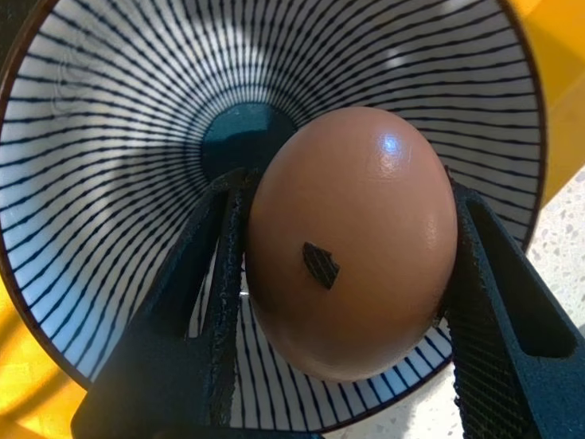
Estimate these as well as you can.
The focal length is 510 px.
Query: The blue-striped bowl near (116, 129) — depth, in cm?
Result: 11.4 cm.
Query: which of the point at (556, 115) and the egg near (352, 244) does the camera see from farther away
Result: The point at (556, 115).
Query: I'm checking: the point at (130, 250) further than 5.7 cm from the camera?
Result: Yes.
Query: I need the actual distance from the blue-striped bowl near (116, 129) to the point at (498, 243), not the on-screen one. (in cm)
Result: 8.4 cm.
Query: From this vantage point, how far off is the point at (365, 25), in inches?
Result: 4.8 in.
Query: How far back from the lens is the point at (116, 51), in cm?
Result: 10.1 cm.
